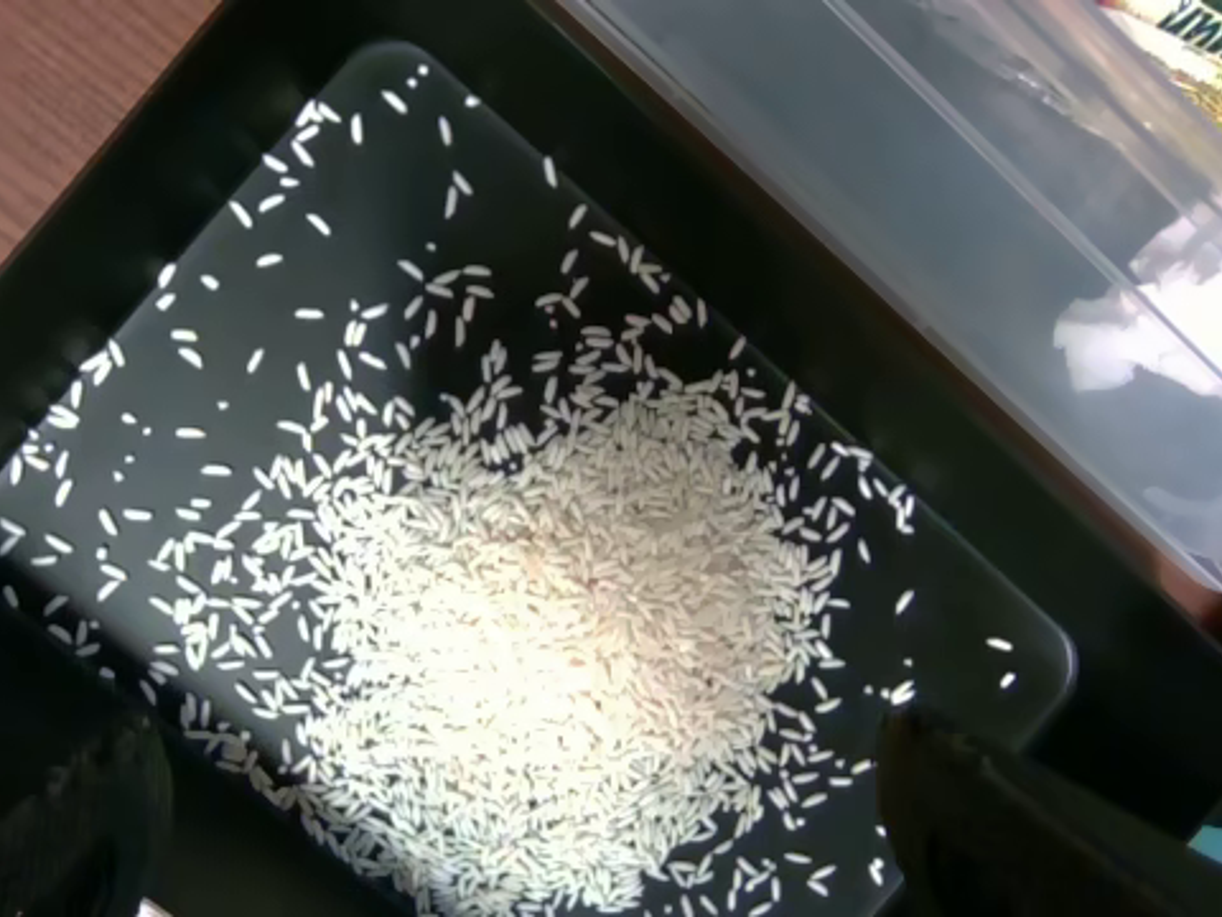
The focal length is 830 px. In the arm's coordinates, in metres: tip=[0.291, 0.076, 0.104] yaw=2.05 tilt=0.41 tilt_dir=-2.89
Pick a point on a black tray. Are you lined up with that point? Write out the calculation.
Black tray: pixel (1146, 737)
Spot straight below the gripper: (468, 570)
Gap right in the image ≈ 0.164 m
Gap up in the image ≈ -0.039 m
Image right, in the arm's axes = (cos(yaw), sin(yaw)) = (cos(2.05), sin(2.05)) = (-0.461, 0.887)
Image up, in the arm's axes = (-sin(yaw), cos(yaw)) = (-0.887, -0.461)
Move = gap right × image right + gap up × image up = 0.164 × (-0.461, 0.887) + (-0.039) × (-0.887, -0.461) = (-0.041, 0.163) m
New position = tip + move = (0.291, 0.076) + (-0.041, 0.163) = (0.250, 0.239) m
Distance to move = √((-0.041)² + 0.163²) = 0.168 m
Lined up (within 0.02 m)? 0.168 ≥ 0.02, so no
